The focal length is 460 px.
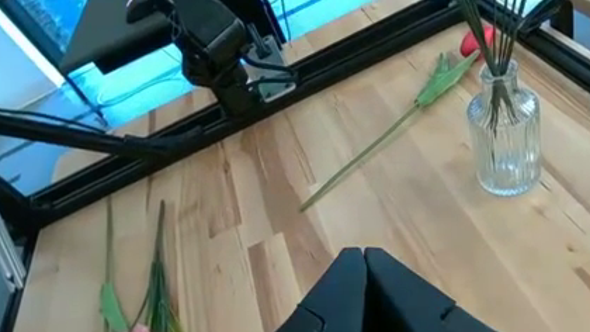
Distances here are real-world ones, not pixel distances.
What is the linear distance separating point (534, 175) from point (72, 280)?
1.833 ft

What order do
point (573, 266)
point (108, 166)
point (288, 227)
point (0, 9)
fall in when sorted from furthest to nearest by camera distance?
1. point (0, 9)
2. point (108, 166)
3. point (288, 227)
4. point (573, 266)

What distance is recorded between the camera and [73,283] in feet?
1.945

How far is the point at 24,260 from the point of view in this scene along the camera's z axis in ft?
2.185

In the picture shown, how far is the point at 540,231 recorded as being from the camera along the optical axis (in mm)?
386

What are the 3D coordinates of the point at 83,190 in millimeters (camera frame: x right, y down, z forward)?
(-318, 38, 708)

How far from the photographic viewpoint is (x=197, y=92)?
81.0 cm

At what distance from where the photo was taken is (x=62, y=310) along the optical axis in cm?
56.5

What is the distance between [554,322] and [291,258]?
0.252m

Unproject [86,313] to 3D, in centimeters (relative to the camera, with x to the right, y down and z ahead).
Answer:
(-24.5, 17.4, 54.4)

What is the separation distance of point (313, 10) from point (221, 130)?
7.041 ft

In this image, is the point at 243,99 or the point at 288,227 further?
the point at 243,99

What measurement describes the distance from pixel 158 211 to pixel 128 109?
7.333 ft

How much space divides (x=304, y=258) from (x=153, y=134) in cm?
37.0

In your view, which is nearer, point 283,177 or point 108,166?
point 283,177

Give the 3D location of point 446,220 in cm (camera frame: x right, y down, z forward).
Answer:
(14.8, 5.3, 43.4)

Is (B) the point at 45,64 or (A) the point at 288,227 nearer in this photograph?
(A) the point at 288,227

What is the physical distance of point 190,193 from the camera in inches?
24.67

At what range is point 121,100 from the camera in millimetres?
2821

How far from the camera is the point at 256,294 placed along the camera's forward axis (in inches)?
18.27

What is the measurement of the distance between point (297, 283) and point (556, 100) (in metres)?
0.342

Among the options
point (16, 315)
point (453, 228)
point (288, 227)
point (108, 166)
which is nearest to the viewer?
point (453, 228)

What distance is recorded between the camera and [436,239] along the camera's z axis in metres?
0.423
